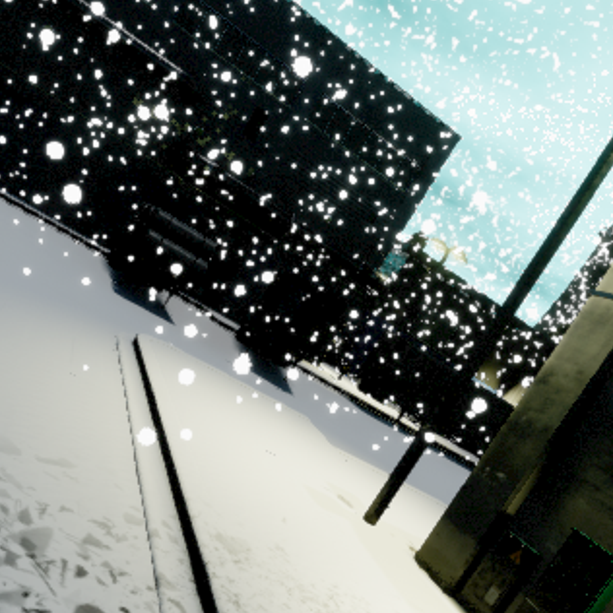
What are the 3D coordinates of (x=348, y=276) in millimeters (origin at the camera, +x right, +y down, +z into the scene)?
(2164, -1528, 35975)

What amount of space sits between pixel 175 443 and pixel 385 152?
29704 millimetres

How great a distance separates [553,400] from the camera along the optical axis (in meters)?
9.28

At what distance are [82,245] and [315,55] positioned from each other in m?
15.3

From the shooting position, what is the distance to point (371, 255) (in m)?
36.0

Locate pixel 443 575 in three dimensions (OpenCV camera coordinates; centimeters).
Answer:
(200, 402, 910)

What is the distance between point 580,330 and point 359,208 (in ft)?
86.9

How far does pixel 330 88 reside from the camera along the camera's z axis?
111 feet

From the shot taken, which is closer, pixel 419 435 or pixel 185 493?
pixel 185 493

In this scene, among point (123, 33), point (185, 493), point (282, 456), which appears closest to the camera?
point (185, 493)

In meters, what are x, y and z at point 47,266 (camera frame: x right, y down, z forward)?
(-7.55, -1.11, 17.48)

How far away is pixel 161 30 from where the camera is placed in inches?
1191

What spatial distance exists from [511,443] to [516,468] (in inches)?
17.9

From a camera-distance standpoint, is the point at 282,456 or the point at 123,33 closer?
the point at 282,456

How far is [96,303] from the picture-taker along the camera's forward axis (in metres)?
16.4

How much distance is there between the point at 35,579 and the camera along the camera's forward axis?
424 cm

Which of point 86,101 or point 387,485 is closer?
point 387,485

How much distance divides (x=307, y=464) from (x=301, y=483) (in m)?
1.56

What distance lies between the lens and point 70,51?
2928 centimetres

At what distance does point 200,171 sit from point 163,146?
2.47 m

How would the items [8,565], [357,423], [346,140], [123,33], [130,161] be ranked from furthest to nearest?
[346,140], [130,161], [123,33], [357,423], [8,565]

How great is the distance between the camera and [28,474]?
18.5ft

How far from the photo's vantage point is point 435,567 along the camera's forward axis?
30.5 feet
